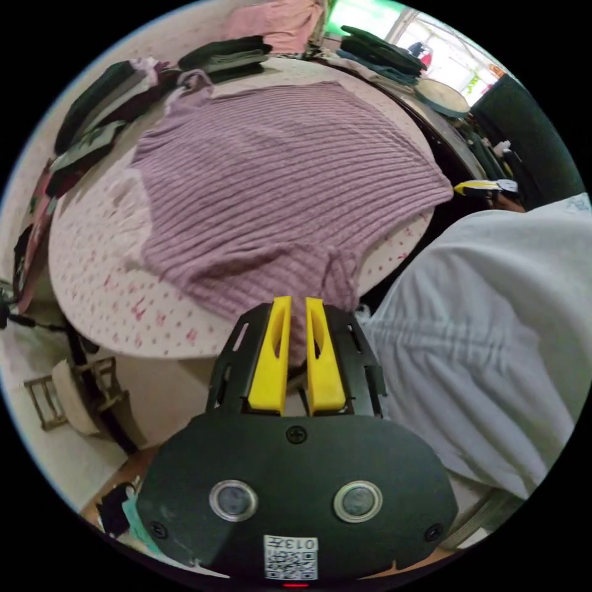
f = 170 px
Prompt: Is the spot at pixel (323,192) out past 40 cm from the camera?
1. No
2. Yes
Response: 1.

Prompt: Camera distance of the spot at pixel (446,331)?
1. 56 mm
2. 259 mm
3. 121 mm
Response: 3.

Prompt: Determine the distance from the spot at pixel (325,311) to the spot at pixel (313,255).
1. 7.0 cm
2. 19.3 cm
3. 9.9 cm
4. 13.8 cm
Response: 4.

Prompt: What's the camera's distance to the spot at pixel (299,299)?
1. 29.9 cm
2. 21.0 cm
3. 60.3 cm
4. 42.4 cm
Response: 2.

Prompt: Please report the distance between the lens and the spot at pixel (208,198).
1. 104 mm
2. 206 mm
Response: 2.

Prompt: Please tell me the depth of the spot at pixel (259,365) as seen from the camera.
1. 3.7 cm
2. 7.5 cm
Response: 2.

